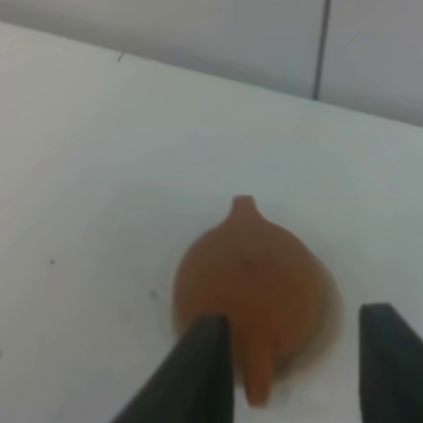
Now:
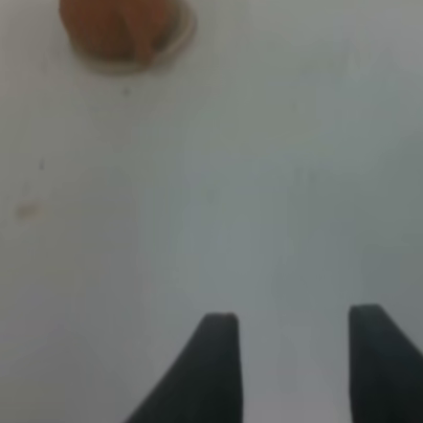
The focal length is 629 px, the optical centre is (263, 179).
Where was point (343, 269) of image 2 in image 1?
out of view
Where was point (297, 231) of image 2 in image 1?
out of view
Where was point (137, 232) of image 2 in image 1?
out of view
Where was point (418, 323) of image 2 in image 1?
out of view
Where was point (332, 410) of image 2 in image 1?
out of view
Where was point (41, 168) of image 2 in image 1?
out of view
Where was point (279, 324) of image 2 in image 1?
out of view
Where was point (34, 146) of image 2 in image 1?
out of view
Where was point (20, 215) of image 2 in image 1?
out of view
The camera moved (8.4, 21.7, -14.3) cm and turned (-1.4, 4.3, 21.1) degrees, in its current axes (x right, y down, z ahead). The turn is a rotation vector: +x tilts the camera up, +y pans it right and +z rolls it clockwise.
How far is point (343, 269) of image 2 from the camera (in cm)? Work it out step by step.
Match in image 1: out of view, so can't triangulate
Estimated depth ≈ 35.3 cm
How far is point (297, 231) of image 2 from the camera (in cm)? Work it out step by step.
Match in image 1: out of view, so can't triangulate
Estimated depth ≈ 37.3 cm
